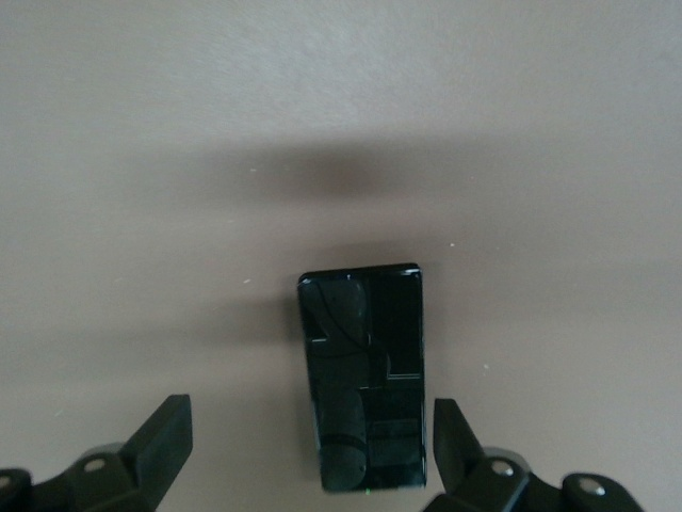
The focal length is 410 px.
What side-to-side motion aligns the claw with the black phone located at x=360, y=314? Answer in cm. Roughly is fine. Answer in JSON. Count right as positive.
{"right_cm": 2}
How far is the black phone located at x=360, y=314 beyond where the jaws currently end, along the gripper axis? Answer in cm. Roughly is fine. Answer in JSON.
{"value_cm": 8}
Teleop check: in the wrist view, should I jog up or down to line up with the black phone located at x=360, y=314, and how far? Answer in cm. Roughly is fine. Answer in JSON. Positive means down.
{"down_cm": -2}
